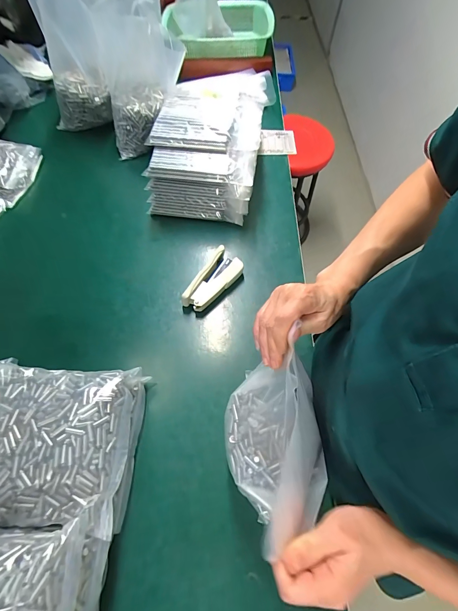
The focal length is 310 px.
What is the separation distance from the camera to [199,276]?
520 mm

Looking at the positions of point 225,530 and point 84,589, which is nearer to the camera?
point 84,589

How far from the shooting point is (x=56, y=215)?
2.038 ft

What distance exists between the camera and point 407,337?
0.618ft

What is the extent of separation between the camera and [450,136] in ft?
0.873

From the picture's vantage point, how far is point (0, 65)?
28.27 inches

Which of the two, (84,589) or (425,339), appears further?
(84,589)

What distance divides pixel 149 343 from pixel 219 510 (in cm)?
25.2

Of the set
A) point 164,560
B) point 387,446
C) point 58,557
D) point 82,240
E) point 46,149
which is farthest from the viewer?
point 46,149

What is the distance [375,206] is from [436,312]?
1.918 meters

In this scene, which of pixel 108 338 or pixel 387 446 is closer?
pixel 387 446

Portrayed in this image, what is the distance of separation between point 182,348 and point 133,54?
63.5 cm

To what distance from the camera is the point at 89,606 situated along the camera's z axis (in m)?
0.301

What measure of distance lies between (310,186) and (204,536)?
4.566 ft

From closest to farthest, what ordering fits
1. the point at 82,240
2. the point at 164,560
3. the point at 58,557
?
the point at 58,557, the point at 164,560, the point at 82,240

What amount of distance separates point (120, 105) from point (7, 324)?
0.480 metres

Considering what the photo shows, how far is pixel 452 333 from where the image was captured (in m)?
0.156

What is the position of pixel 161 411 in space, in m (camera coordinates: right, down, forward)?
(-0.096, 0.150, 0.444)

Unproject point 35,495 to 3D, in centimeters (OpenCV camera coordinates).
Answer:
(-20.2, 19.8, 32.4)

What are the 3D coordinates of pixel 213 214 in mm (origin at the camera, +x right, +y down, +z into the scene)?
(-31, -176, 604)

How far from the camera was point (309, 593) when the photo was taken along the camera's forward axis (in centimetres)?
22.3

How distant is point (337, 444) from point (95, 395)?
0.906 ft

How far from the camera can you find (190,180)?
0.549 m
